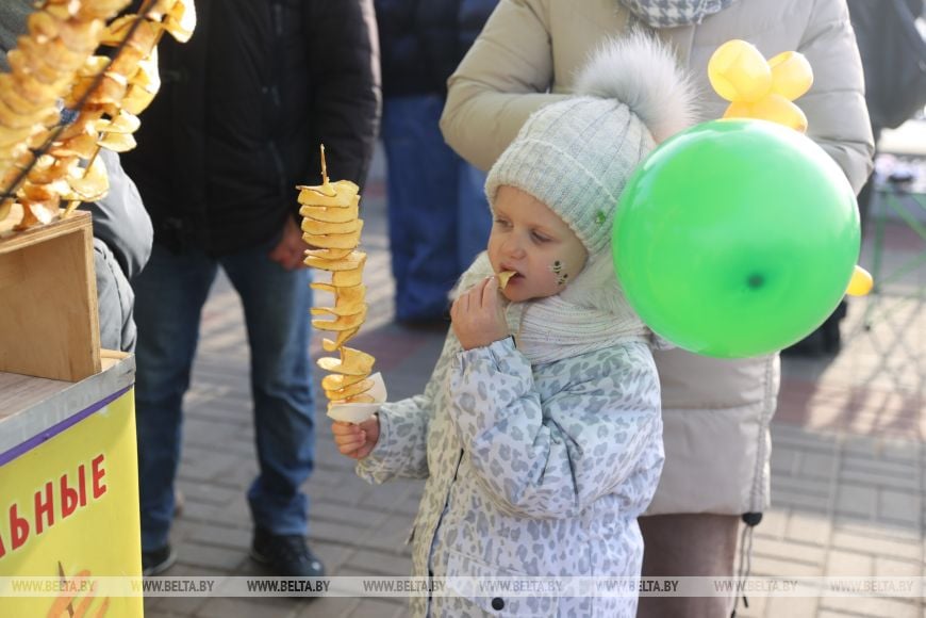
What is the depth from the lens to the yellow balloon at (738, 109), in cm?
237.3
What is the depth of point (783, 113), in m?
2.356
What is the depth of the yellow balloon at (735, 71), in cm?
235.3
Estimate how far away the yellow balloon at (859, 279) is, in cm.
247.9
